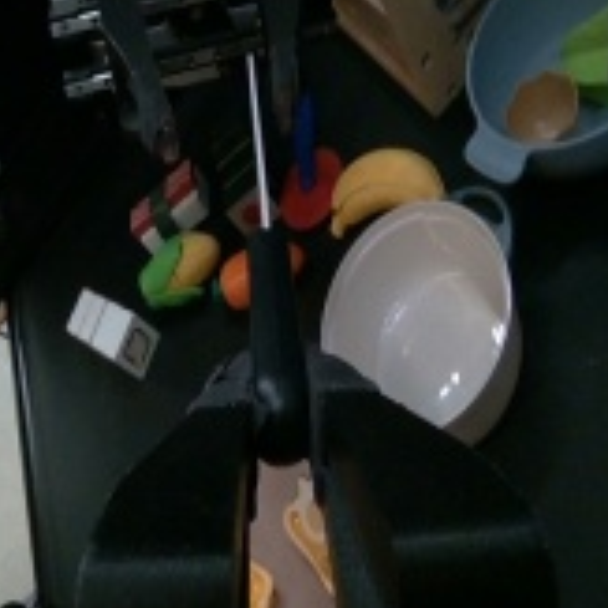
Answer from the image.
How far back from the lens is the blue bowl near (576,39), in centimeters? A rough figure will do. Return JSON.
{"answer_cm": 39}

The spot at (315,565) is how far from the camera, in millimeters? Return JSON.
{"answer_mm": 387}

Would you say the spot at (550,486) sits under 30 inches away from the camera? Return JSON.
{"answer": true}

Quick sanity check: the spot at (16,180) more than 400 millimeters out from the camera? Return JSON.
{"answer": true}

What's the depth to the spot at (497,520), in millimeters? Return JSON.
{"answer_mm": 77}

